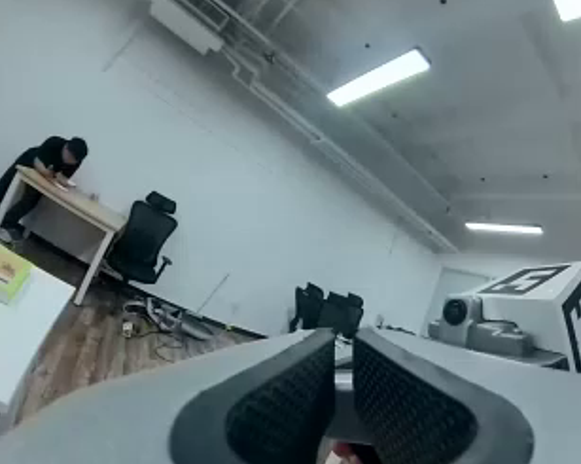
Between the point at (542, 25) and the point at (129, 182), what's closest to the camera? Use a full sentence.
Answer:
From the camera's viewpoint, the closer of the point at (542, 25) and the point at (129, 182) is the point at (542, 25).
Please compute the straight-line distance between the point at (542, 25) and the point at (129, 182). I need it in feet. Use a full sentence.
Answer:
The point at (542, 25) and the point at (129, 182) are 14.4 feet apart.
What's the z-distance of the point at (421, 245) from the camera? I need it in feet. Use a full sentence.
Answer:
Relative to the camera, the point at (421, 245) sits at a depth of 17.5 feet.
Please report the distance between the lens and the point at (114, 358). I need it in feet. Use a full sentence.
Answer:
In camera coordinates, the point at (114, 358) has a depth of 6.1 feet.
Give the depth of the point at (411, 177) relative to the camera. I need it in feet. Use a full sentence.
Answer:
The point at (411, 177) sits 15.4 feet from the camera.
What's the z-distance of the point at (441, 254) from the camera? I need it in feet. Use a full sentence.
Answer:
The point at (441, 254) appears at a camera distance of 18.2 feet.
